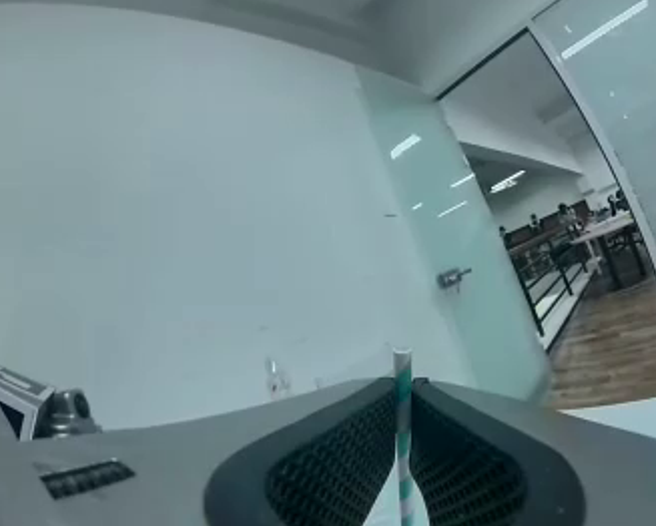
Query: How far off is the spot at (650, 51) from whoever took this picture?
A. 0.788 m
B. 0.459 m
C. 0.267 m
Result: A
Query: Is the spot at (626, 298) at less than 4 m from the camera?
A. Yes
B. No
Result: A
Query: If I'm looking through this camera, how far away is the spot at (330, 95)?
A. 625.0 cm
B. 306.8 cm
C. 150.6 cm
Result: C
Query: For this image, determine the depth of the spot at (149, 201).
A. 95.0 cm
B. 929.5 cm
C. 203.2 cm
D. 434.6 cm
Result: A
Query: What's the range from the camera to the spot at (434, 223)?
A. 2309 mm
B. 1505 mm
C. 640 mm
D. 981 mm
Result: B
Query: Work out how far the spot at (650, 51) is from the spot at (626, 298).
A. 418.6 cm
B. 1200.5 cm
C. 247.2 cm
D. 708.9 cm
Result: C
